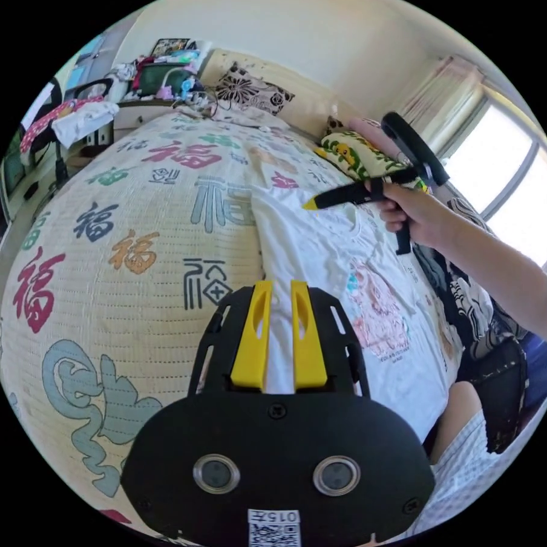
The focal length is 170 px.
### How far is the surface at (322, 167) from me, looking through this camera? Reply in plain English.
The z-distance from the camera to the surface at (322, 167) is 78.7 centimetres.

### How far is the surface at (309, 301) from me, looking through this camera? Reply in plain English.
The z-distance from the camera to the surface at (309, 301) is 9.9 centimetres.

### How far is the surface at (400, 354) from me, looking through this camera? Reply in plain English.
The z-distance from the camera to the surface at (400, 354) is 25.9 centimetres.

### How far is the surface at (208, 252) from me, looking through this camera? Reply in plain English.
The z-distance from the camera to the surface at (208, 252) is 21.7 centimetres.

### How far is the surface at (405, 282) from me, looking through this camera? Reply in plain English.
The z-distance from the camera to the surface at (405, 282) is 43.4 centimetres.

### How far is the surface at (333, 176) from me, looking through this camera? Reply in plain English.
The z-distance from the camera to the surface at (333, 176) is 75.0 centimetres.

